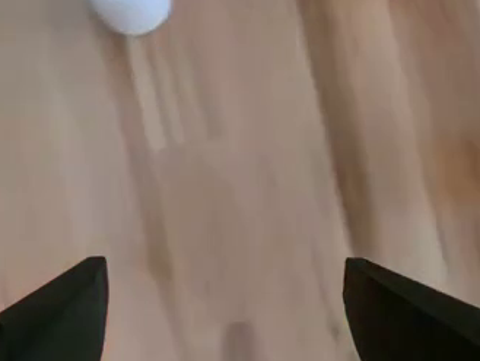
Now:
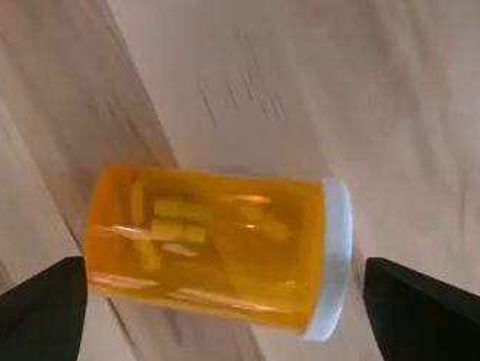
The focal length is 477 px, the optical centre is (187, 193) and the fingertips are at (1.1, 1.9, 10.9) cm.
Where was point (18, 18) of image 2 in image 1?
[428, 34]
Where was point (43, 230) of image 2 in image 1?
[405, 159]
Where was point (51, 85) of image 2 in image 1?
[439, 76]
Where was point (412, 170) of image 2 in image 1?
out of view
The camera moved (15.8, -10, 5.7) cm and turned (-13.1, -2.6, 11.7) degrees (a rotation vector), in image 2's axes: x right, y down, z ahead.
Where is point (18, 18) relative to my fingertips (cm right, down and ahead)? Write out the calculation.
Same point in image 1: (428, 34)
Lens distortion: small
Corrected for the turn = (428, 34) rotated by (13.1, 2.6, -11.7) degrees = (433, -163)
Shift in x = 433 − 18 = 415 px
Pixels from centre = 433 − 187 = 246 px
Depth = (focal length × move right − pixels from centre × move ahead) ÷ shift = (477 × 15.8 − 246 × 5.7) ÷ 415 = (7536.6 − 1402.2) ÷ 415 = 6134.4 ÷ 415 = 14.8 cm
Right of the camera = (x − centre x) × depth ÷ focal length = (18 − 187) × 14.8 ÷ 477 = -5.2 cm
Down from the camera = (y − centre y) × depth ÷ focal length = (18 − 193) × 14.8 ÷ 477 = -5.4 cm
Offset = (right, down, depth) − fingertips = (-5.2, -5.4, 14.8) − (1.1, 1.9, 10.9) = (-6.3, -7.3, 3.9) cm
Between the fingers? no
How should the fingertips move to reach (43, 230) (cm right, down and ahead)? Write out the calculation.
Same point in image 1: (405, 159)
Lens distortion: small
Corrected for the turn = (405, 159) rotated by (13.1, 2.6, -11.7) degrees = (421, -6)
Shift in x = 421 − 43 = 378 px
Pixels from centre = 421 − 187 = 234 px
Depth = (focal length × move right − pixels from centre × move ahead) ÷ shift = (477 × 15.8 − 234 × 5.7) ÷ 378 = (7536.6 − 1333.8) ÷ 378 = 6202.8 ÷ 378 = 16.4 cm
Right of the camera = (x − centre x) × depth ÷ focal length = (43 − 187) × 16.4 ÷ 477 = -5.0 cm
Down from the camera = (y − centre y) × depth ÷ focal length = (230 − 193) × 16.4 ÷ 477 = 1.3 cm
Offset = (right, down, depth) − fingertips = (-5.0, 1.3, 16.4) − (1.1, 1.9, 10.9) = (-6.1, -0.6, 5.5) cm
Between the fingers? no
